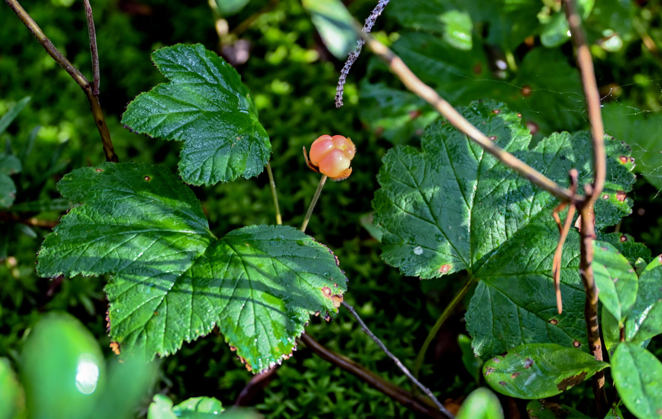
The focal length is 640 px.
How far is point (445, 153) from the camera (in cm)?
24.3
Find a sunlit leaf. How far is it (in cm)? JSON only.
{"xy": [188, 266], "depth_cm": 20.6}
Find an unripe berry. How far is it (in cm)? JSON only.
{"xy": [332, 156], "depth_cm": 20.9}
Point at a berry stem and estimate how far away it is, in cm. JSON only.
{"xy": [274, 194], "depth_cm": 24.2}
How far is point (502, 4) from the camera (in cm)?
33.4
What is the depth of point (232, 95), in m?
0.23
